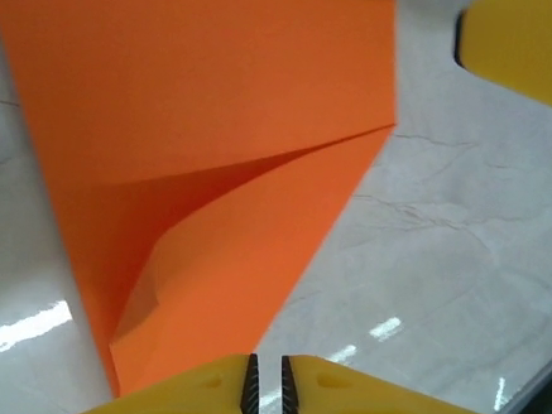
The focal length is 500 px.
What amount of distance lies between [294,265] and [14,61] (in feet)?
0.324

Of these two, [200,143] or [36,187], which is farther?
[200,143]

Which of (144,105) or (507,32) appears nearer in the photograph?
(507,32)

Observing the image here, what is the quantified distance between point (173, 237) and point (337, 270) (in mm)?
68

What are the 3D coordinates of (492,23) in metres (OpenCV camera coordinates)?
(0.043, -0.037, 0.099)

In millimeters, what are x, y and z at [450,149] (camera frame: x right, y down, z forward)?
(71, -23, 203)

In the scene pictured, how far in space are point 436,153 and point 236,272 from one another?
0.326 ft

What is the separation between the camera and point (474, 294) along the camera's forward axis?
0.241 metres

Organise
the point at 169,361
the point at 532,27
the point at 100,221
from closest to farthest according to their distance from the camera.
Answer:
the point at 532,27
the point at 100,221
the point at 169,361

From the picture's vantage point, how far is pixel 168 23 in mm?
118

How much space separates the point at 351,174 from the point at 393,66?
0.040m

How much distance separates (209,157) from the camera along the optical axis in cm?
13.3

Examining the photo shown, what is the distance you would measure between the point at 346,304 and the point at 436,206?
58mm

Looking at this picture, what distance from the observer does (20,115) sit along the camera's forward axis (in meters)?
0.105

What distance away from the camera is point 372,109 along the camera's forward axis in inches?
6.56

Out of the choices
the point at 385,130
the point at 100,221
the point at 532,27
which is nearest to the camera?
the point at 532,27

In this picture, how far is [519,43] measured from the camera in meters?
0.094

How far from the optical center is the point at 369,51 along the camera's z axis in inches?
6.32

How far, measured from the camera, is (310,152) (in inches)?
6.07

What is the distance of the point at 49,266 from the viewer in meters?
0.116

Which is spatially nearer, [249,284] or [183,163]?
[183,163]

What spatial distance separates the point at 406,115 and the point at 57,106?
0.122m

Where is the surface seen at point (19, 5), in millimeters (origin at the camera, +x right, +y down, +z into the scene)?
(-52, -41, 98)
